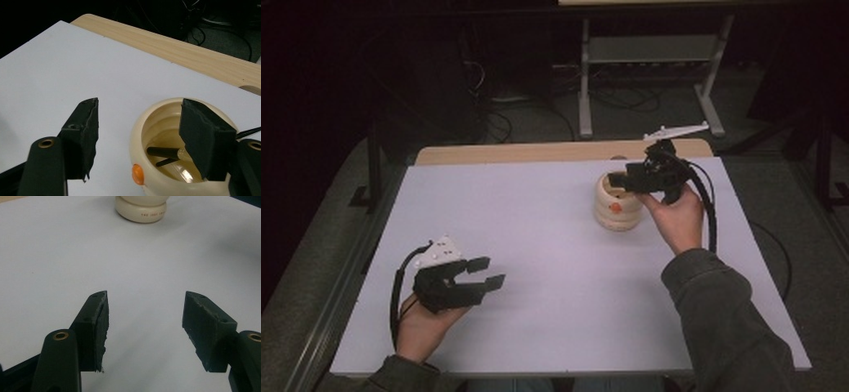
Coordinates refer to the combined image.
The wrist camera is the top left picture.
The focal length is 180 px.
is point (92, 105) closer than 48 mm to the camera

no

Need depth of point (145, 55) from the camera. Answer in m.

0.389 m

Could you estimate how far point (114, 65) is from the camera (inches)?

15.1 in

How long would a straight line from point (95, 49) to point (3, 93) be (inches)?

9.2 in

